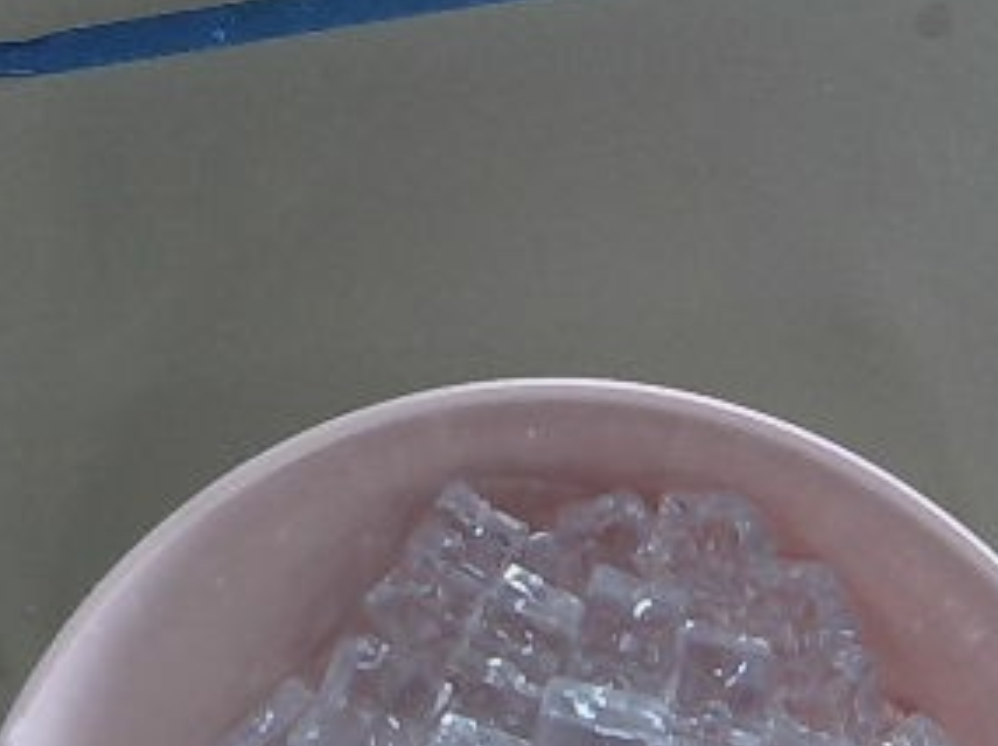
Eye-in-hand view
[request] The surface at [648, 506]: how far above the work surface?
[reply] 39 mm
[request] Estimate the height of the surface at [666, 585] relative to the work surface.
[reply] 46 mm
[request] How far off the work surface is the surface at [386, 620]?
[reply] 39 mm
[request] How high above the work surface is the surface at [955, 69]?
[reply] 0 mm
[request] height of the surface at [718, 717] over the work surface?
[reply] 44 mm
